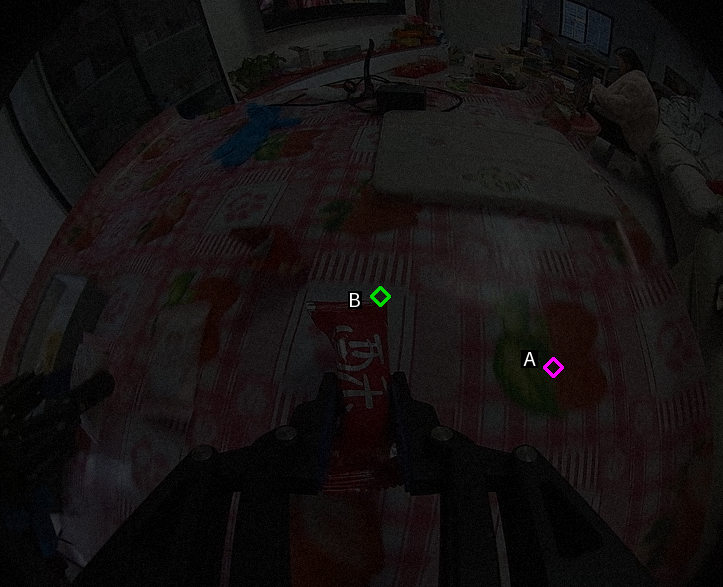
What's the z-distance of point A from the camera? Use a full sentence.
Relative to the camera, point A sits at a depth of 0.134 metres.
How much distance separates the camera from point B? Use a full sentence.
The range from the camera to point B is 0.171 metres.
